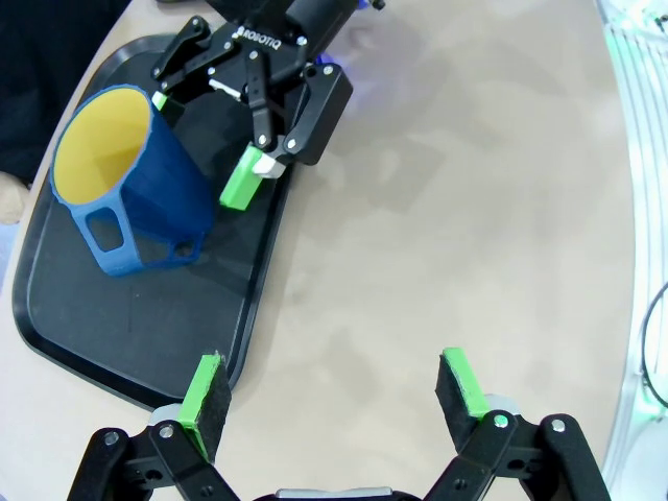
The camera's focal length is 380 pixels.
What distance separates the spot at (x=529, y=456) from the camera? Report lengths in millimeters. 86mm
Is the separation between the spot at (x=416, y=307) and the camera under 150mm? no
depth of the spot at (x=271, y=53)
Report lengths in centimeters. 21cm
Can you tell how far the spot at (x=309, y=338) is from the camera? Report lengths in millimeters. 264mm
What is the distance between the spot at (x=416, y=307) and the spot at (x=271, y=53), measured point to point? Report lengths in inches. 8in
